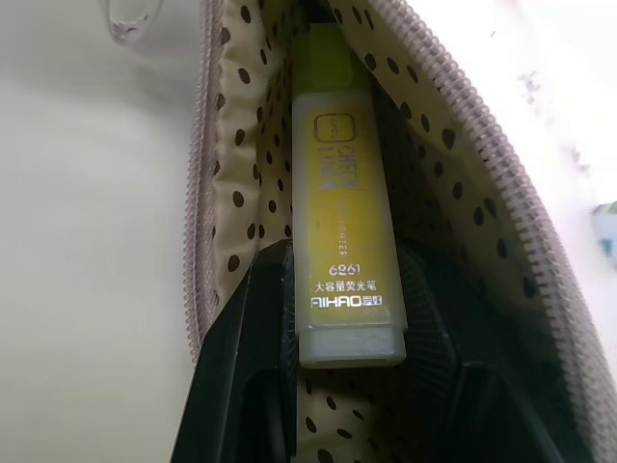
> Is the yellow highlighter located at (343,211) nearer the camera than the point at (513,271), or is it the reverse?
The point at (513,271) is closest.
